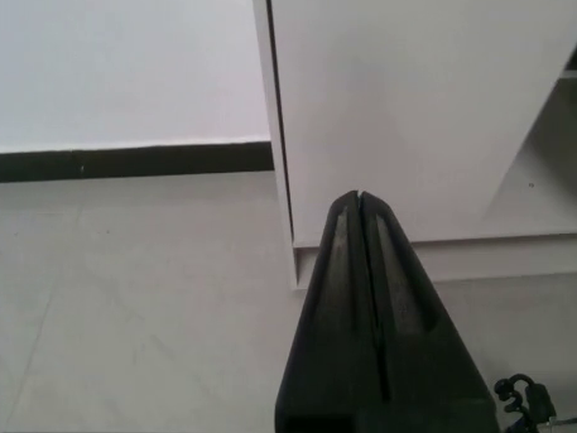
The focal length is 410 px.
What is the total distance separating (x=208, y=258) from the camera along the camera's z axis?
0.74 meters

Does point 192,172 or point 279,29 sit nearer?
point 279,29

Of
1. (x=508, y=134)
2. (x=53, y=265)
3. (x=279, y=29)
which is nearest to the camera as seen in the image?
(x=279, y=29)

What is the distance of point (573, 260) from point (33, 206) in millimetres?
989

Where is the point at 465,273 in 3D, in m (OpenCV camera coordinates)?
(0.298, 0.096, 0.672)

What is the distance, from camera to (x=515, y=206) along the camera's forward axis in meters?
0.59

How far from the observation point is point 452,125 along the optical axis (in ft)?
1.32

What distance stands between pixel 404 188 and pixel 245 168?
0.43 meters

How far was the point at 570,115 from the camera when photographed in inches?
26.67

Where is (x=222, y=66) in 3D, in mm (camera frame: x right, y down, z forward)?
(-104, -239, 674)

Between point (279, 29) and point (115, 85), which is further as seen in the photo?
point (115, 85)

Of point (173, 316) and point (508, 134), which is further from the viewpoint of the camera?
point (173, 316)

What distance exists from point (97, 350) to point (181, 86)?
0.44 m

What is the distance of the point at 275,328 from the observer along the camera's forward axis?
658mm

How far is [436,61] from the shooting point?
0.35 metres

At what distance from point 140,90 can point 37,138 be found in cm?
23.1

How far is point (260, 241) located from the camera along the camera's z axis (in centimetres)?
75.2

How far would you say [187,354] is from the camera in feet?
2.11

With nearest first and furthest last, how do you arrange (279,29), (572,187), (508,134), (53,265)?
(279,29) < (508,134) < (572,187) < (53,265)

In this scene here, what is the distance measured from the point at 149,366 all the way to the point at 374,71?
53.3 cm

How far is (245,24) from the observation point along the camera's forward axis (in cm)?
61.6

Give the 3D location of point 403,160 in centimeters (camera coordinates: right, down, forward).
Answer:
(12.5, -6.0, 44.3)

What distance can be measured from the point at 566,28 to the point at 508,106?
81 millimetres
